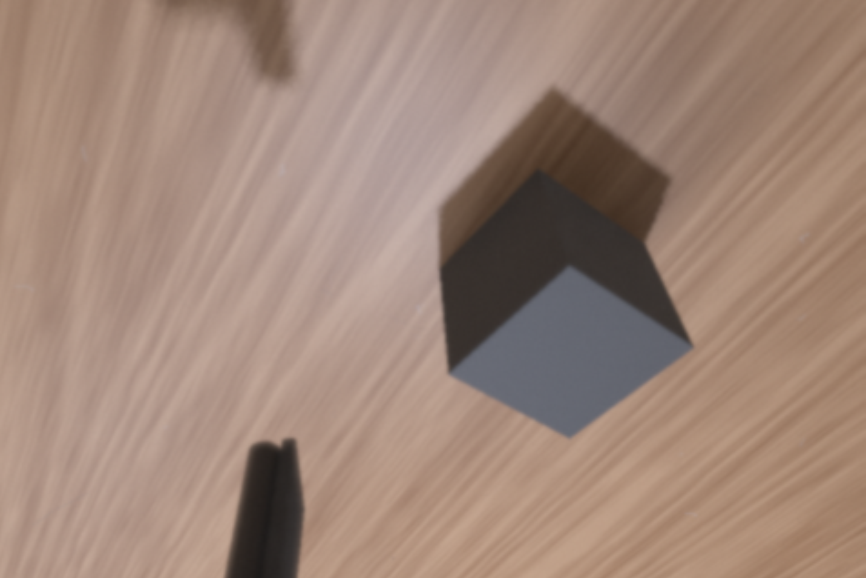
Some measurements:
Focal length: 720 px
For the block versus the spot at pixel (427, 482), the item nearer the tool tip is the block.
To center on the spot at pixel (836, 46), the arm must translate right.
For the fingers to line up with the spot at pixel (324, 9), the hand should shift 51 mm left.
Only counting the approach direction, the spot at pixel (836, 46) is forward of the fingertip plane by 71 mm.
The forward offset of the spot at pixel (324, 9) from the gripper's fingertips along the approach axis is 71 mm.
